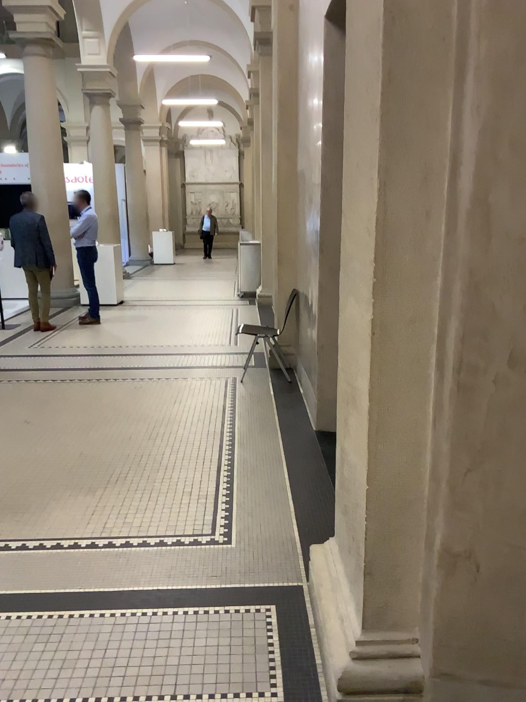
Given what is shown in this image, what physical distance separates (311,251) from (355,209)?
8.24 feet

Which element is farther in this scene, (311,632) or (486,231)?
(311,632)

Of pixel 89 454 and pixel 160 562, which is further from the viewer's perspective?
pixel 89 454

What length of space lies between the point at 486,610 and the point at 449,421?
0.56m

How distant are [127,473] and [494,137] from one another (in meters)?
2.83

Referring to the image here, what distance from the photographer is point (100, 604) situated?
7.75ft

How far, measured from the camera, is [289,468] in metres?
3.58

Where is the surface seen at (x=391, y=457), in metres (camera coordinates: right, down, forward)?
(0.37, 0.30, 1.68)

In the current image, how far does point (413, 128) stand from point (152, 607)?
197 cm

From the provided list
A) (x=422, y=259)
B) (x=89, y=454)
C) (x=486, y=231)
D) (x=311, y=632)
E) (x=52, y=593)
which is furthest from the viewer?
(x=89, y=454)

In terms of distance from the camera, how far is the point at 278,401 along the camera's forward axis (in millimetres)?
4751

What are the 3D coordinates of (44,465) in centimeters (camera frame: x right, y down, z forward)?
(-135, 71, 368)

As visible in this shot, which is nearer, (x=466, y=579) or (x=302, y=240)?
(x=466, y=579)

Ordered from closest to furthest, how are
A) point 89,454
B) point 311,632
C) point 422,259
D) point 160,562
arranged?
point 422,259 < point 311,632 < point 160,562 < point 89,454

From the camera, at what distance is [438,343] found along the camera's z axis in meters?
1.57

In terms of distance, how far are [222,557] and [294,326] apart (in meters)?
2.47

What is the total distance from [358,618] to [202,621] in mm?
733

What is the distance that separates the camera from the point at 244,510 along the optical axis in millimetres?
3091

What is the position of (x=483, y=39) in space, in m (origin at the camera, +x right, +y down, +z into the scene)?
(0.50, -0.70, 1.33)

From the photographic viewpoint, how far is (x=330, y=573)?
215 cm

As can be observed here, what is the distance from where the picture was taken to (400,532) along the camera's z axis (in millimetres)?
1739

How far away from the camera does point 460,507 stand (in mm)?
1579

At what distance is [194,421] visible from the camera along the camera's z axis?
4.37 metres
